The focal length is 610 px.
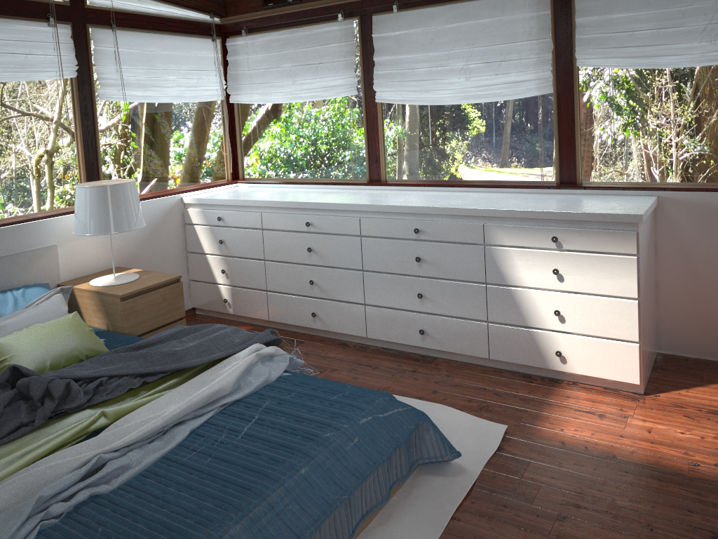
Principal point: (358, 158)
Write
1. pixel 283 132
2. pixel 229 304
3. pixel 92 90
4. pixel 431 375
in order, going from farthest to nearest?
pixel 283 132 > pixel 229 304 > pixel 92 90 > pixel 431 375

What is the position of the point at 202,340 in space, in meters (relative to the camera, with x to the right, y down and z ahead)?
(-0.70, 0.81, 2.75)

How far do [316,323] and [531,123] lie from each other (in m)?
1.85

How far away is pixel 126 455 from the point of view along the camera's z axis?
2009 millimetres

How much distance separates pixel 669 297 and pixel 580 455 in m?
1.27

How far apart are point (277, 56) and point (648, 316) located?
307 centimetres

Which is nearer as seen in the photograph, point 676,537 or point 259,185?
point 676,537

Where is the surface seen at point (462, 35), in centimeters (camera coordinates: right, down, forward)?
(66, -78, 389)

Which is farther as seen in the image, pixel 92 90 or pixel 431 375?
pixel 92 90

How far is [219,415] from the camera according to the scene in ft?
7.69

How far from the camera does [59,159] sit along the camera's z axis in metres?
3.84

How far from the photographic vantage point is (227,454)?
207 cm

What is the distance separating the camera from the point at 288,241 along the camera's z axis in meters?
3.98

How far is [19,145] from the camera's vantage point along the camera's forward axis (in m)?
3.63

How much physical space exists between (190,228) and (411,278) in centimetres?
182

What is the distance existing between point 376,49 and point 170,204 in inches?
72.5

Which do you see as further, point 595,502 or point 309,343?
point 309,343

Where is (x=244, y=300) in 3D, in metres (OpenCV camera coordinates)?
(-0.80, 0.98, 4.25)

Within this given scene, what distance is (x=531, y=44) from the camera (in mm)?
3658

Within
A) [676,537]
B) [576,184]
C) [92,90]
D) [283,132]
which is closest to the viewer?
[676,537]

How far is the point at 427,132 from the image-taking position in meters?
4.17

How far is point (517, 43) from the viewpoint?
3.71 meters

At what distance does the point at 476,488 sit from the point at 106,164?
10.1ft
